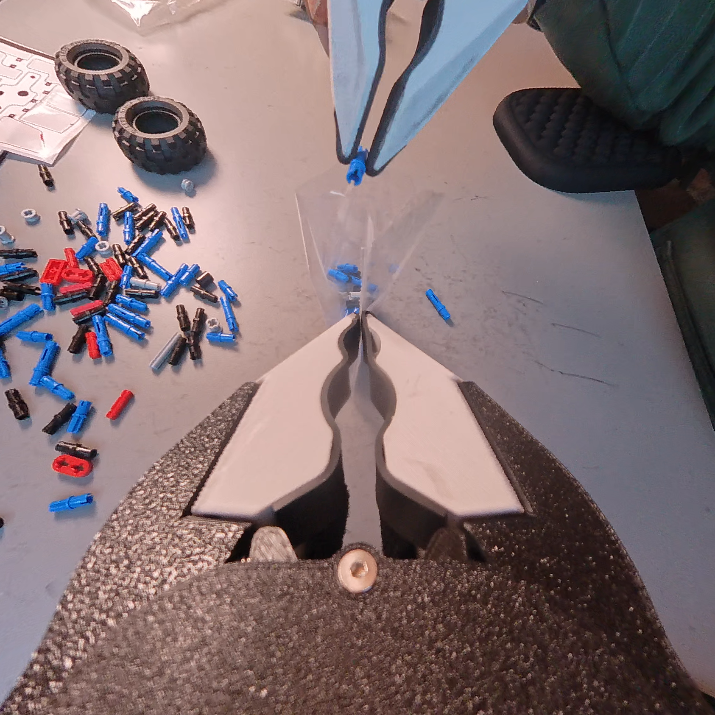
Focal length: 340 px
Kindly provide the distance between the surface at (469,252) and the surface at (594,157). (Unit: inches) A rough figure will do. Somewhere around 6 in.
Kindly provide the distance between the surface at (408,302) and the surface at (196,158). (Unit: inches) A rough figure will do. Somewhere around 7 in.
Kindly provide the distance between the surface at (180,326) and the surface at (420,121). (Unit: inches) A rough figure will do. Somewhere around 6 in.
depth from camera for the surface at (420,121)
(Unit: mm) 112 mm or so.
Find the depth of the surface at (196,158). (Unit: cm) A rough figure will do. The surface at (196,158) sits about 25 cm away.
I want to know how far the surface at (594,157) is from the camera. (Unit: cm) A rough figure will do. Somewhere near 29 cm.
